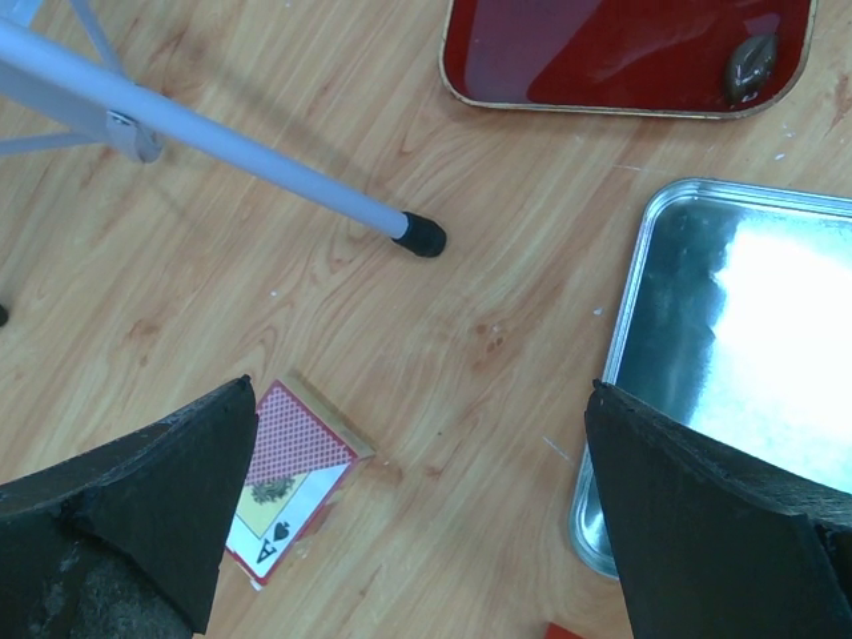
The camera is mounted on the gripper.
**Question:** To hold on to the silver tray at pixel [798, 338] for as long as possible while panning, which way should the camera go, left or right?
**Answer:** right

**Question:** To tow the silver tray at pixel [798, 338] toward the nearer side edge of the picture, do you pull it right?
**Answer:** yes

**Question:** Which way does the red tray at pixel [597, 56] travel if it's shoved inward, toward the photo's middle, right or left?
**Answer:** left

